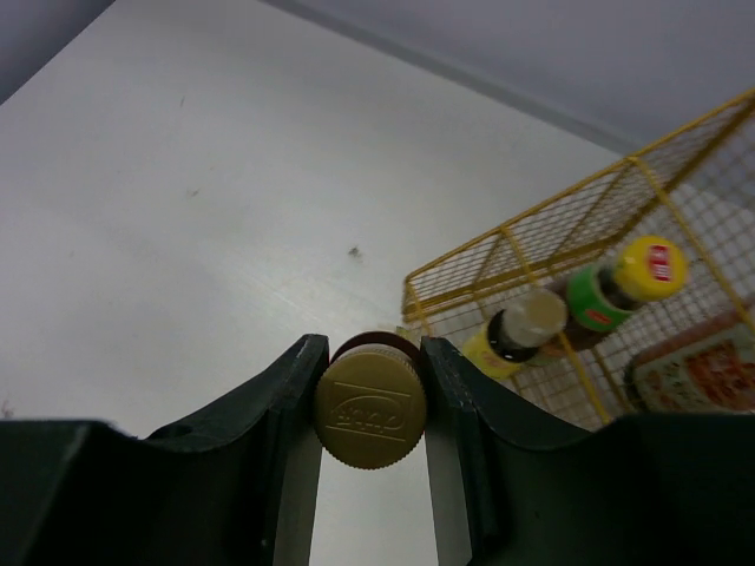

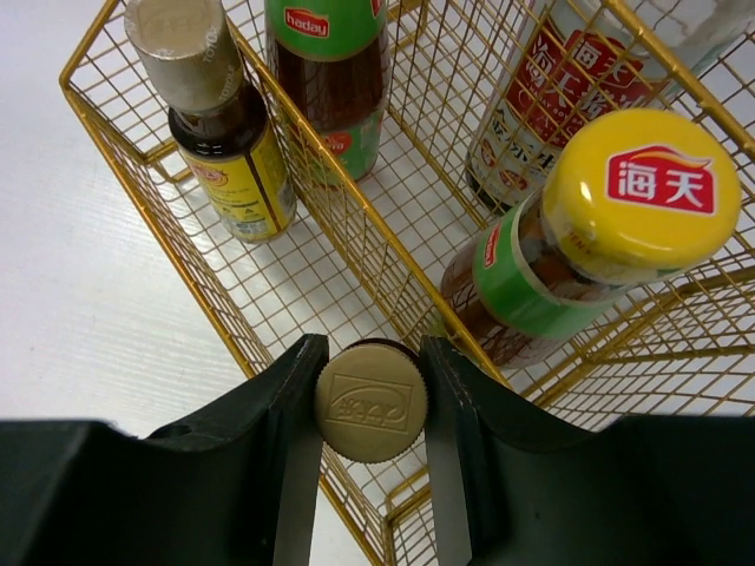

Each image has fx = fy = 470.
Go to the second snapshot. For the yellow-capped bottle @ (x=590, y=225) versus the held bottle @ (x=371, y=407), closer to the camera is the yellow-capped bottle.
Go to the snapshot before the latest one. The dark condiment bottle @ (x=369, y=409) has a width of 2.6 cm.
